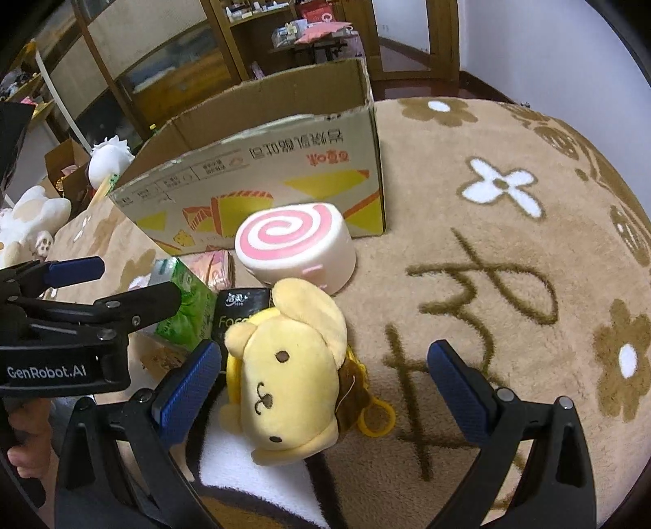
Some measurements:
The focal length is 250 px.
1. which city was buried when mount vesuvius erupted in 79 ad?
pompeii
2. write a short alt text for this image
a robot gripper reaches towards a yellow plush toy beside a pink and white swirl item and an open cardboard box.
3. Which of the beige flowered rug seen at (508,252) or the yellow dog plush seen at (284,366) is the shorter distance from the camera?
the yellow dog plush
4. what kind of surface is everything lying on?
it's all on a soft beige fabric with brown and white flowers on it.
5. Is it more than 4.3cm from the camera to the point at (170,388)? Return a boolean.
true
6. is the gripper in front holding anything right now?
no, its jaws are open and it doesn't seem to be holding anything.
